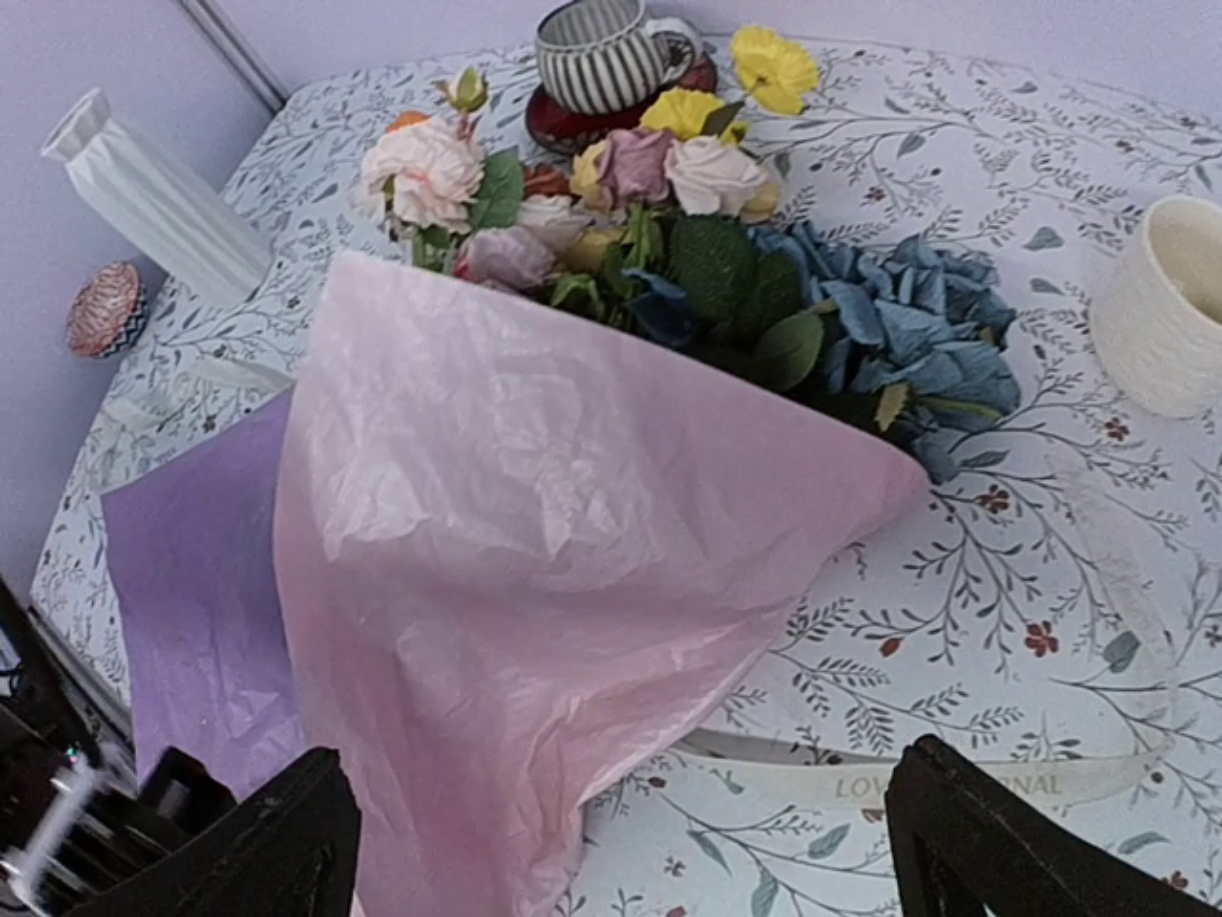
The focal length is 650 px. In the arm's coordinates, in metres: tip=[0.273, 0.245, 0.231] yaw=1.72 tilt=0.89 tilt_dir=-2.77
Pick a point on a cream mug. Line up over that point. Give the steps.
Cream mug: pixel (1156, 325)
Where the gripper would land: (746, 744)
Gap right in the image: about 0.236 m
Gap up in the image: about 0.162 m
Image right, in the arm's axes = (cos(yaw), sin(yaw)) = (cos(1.72), sin(1.72)) = (-0.149, 0.989)
Image up, in the arm's axes = (-sin(yaw), cos(yaw)) = (-0.989, -0.149)
Move = gap right * image right + gap up * image up = 0.236 * (-0.149, 0.989) + 0.162 * (-0.989, -0.149) = (-0.195, 0.209) m
New position = tip + move = (0.273, 0.245) + (-0.195, 0.209) = (0.078, 0.454) m
Length of the move = sqrt((-0.195)^2 + 0.209^2) = 0.286 m
Lined up already (within 0.02 m)? 0.286 >= 0.02, so no
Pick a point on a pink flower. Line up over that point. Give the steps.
Pink flower: pixel (631, 167)
Where the gripper would land: (746, 744)
Gap right in the image: about -0.018 m
Gap up in the image: about 0.256 m
Image right, in the arm's axes = (cos(yaw), sin(yaw)) = (cos(1.72), sin(1.72)) = (-0.149, 0.989)
Image up, in the arm's axes = (-sin(yaw), cos(yaw)) = (-0.989, -0.149)
Move = gap right * image right + gap up * image up = -0.018 * (-0.149, 0.989) + 0.256 * (-0.989, -0.149) = (-0.251, -0.056) m
New position = tip + move = (0.273, 0.245) + (-0.251, -0.056) = (0.022, 0.189) m
Length of the move = sqrt((-0.251)^2 + (-0.056)^2) = 0.257 m
Lined up already (within 0.02 m)? 0.257 >= 0.02, so no
